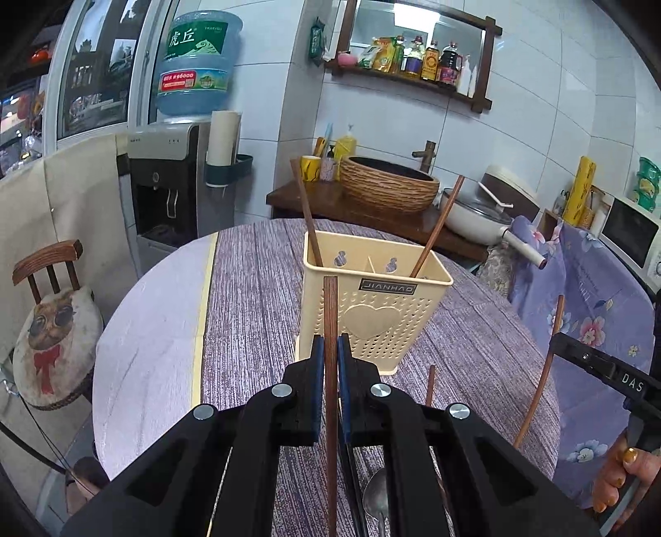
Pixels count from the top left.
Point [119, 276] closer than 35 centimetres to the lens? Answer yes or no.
No

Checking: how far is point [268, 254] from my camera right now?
48.7 centimetres

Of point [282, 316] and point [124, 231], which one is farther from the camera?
Point [124, 231]

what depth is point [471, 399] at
27.8 centimetres

